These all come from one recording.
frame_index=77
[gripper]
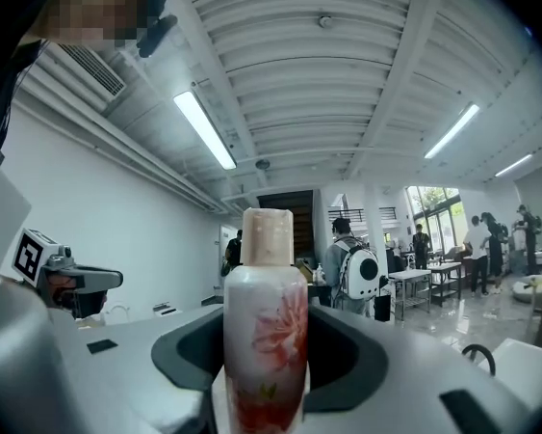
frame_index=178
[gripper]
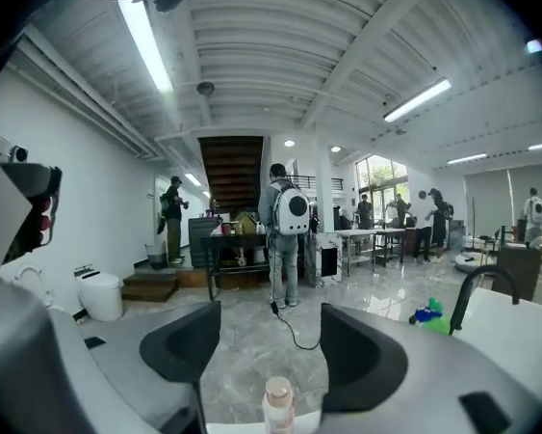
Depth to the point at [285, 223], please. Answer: Approximately 1.28 m.
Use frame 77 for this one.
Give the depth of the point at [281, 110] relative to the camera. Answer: Approximately 1.52 m.
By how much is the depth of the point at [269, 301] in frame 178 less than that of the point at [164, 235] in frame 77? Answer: 0.53 m.
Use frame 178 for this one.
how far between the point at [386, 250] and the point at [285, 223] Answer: Approximately 2.67 m.
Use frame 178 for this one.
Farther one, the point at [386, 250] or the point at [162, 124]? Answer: The point at [386, 250].
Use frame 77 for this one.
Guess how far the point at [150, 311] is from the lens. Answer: Approximately 1.54 m.
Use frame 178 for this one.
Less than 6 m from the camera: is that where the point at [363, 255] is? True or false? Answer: True.
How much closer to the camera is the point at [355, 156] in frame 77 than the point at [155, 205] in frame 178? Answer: 0.85 m.
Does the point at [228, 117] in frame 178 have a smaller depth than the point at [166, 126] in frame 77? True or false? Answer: False.
